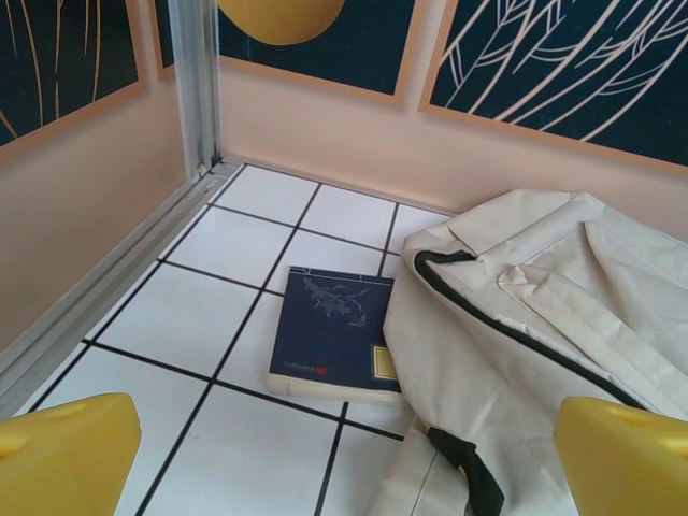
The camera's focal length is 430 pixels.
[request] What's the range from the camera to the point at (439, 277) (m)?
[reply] Estimated at 0.295 metres.
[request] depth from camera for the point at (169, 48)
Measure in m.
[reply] The camera is 0.463 metres from the point at (169, 48).
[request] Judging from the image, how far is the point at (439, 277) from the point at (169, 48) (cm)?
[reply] Estimated: 39.3 centimetres.
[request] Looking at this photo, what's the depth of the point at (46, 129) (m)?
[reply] That's 0.336 metres.
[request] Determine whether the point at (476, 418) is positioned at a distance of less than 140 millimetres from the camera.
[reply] no
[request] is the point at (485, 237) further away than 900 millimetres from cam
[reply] no
